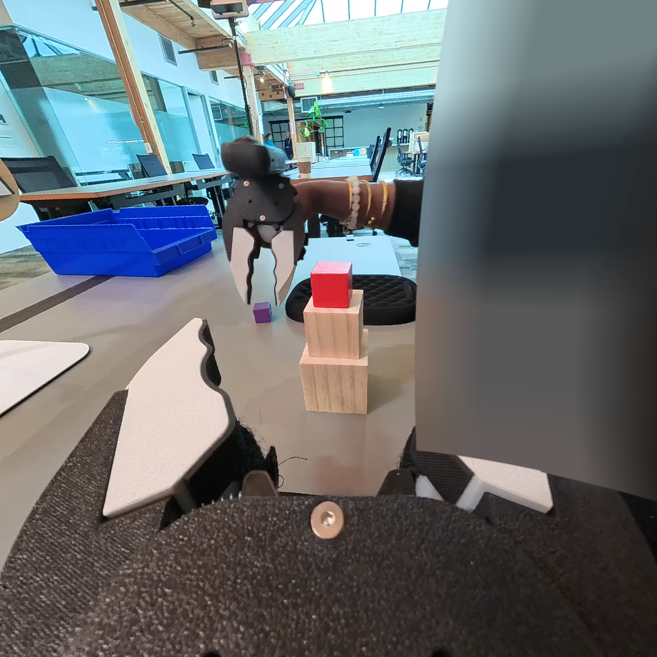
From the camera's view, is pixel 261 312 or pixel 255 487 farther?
pixel 261 312

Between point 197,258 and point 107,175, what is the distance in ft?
19.257

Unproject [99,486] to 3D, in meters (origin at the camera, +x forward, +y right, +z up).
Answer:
(0.059, -0.049, -0.034)

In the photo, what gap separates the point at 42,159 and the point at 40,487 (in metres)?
3.394

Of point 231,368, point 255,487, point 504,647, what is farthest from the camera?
point 231,368

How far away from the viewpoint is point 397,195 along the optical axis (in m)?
0.387

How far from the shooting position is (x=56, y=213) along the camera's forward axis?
2108 mm

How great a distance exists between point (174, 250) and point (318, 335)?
0.489 m

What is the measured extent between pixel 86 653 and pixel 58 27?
667.5 centimetres

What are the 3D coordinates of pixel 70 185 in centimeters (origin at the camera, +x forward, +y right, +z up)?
(248.7, -232.9, 128.6)

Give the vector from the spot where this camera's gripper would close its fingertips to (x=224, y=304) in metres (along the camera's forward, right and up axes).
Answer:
(0.273, -0.157, 0.029)

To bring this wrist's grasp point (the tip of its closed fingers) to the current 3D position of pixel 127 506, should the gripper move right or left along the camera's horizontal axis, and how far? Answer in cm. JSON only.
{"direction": "left", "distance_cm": 4.1}

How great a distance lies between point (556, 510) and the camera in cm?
5.4

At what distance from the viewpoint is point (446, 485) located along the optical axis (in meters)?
0.068

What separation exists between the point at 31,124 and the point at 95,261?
5.868 m

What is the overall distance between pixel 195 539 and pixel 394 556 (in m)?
0.034

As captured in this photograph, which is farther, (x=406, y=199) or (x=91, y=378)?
(x=406, y=199)

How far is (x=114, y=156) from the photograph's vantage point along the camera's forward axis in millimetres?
4722

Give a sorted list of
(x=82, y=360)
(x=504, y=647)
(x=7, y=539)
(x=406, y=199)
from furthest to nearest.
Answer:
(x=406, y=199)
(x=82, y=360)
(x=7, y=539)
(x=504, y=647)

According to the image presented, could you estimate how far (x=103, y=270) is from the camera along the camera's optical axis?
556mm

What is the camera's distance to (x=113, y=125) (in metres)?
4.629

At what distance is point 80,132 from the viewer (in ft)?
13.894

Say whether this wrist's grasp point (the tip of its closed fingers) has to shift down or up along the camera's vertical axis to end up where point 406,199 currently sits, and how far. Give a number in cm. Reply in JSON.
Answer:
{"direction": "up", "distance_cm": 17.2}

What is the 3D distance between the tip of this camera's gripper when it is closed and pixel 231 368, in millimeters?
179

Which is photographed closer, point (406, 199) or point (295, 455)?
point (295, 455)

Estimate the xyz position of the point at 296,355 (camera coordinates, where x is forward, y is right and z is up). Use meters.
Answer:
(0.298, -0.035, -0.029)

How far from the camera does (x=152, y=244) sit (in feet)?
2.344
